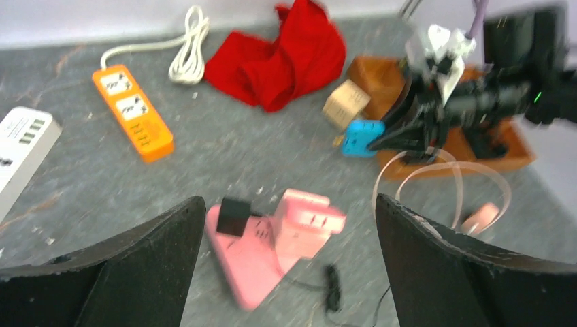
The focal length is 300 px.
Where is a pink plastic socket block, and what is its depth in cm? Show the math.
Pixel: (255, 269)
Edge pixels: (221, 266), (270, 230)
Apparent size = √((270 - 221)² + (266 - 230)²) = 61 px
Real size ≈ 7.5 cm
Distance from the camera = focal length × real size / apparent size = 300 × 7.5 / 61 = 36.9 cm
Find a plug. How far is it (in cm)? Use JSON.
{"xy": [363, 131], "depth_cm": 40.8}
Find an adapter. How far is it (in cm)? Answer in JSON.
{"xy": [30, 129], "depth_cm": 37.4}
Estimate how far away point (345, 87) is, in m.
0.528
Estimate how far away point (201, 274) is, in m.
0.378
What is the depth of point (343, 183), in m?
0.501
